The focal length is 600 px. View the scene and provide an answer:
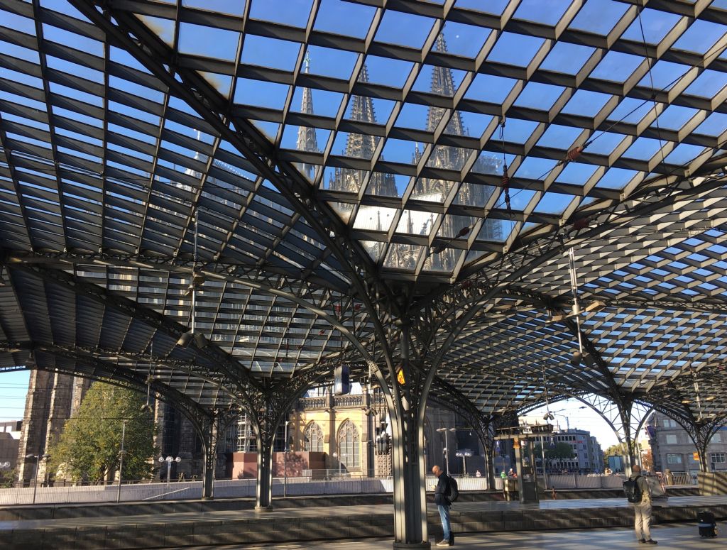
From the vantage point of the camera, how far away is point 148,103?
1769cm

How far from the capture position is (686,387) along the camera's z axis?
60750 millimetres

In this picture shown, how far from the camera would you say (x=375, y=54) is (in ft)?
50.0

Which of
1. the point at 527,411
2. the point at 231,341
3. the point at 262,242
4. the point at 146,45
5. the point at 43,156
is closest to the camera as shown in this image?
the point at 146,45

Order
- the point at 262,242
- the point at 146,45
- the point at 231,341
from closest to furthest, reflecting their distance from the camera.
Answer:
the point at 146,45
the point at 262,242
the point at 231,341

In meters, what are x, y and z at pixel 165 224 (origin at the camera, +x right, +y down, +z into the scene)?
(-8.60, -2.19, 25.95)

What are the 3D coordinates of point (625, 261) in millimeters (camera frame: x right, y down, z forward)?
(13175, -679, 30047)

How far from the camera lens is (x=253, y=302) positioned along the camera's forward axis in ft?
116

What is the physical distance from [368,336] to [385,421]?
574cm

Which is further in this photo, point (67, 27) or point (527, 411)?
point (527, 411)

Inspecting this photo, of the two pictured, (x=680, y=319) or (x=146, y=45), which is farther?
(x=680, y=319)

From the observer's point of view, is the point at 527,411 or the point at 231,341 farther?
the point at 527,411

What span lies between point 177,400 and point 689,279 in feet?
140

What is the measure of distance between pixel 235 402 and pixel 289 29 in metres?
46.2

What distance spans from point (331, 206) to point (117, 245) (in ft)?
41.2

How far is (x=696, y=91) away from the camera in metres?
17.2

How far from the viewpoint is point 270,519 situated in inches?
933

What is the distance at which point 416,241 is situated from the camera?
2364 cm

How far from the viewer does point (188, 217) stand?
25156mm

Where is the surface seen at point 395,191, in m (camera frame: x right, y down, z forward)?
(1.15, -2.99, 21.28)

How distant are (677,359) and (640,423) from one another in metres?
8.24

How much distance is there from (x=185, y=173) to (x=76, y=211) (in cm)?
680

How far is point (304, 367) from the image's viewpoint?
146 ft
